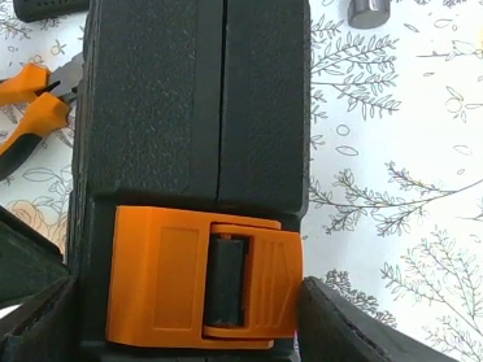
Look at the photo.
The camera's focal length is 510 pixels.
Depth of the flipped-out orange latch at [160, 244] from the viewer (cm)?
around 12 cm
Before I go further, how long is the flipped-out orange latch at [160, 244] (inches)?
around 2 in
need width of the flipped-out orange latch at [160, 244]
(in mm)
around 33 mm
